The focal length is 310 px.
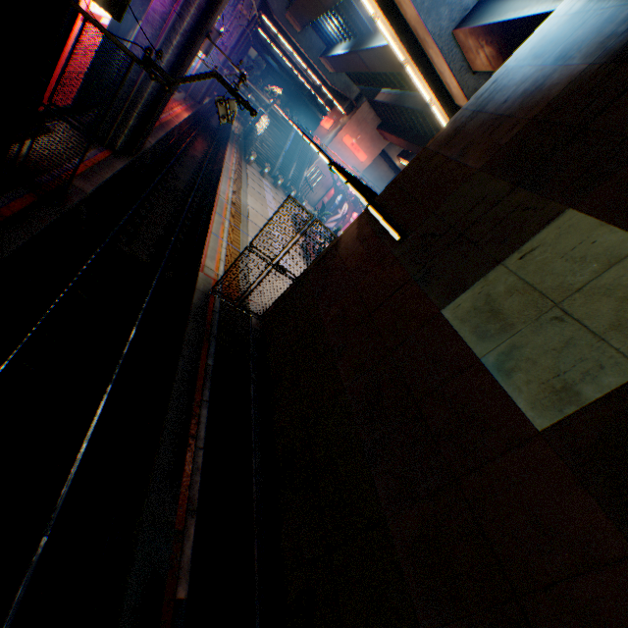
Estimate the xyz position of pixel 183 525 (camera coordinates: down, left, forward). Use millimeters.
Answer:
(4143, 2547, 6152)

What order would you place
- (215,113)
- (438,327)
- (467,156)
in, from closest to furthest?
(438,327), (467,156), (215,113)

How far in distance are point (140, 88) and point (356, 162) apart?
3788 cm

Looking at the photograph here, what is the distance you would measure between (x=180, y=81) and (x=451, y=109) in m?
15.8

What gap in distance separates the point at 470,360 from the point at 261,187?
31.1 metres

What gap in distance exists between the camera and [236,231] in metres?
19.1

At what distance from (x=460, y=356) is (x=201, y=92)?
153 ft

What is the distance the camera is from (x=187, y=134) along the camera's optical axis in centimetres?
3106

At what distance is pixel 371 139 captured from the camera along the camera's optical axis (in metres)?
45.0

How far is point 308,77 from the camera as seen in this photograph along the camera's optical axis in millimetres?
51031

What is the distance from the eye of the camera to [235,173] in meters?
29.0

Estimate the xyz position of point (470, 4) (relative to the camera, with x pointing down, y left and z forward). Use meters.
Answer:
(-13.11, -6.63, 13.30)

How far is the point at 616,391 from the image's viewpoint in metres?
4.23

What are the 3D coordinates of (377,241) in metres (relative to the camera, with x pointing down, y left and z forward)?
(-2.33, -2.04, 10.12)

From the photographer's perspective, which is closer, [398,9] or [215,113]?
[398,9]

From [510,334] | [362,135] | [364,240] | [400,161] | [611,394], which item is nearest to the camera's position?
[611,394]

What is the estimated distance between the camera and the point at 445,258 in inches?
300

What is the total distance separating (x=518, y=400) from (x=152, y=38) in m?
17.7

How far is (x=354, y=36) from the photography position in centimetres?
2797

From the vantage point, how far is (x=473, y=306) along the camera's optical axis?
6.44 m

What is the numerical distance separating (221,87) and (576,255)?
83.1m

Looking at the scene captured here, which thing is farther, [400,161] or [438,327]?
[400,161]

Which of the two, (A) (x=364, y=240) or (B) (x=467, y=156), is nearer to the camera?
(B) (x=467, y=156)
